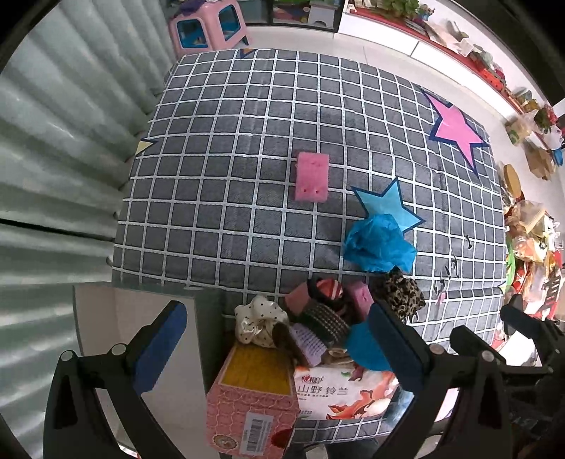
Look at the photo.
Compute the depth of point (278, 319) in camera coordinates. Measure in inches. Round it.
roughly 9 in
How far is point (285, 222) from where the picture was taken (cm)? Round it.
roughly 29 cm
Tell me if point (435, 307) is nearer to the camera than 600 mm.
yes
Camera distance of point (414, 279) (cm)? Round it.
roughly 29 cm
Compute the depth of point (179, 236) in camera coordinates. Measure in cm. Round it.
roughly 29 cm
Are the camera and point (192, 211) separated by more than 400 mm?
no
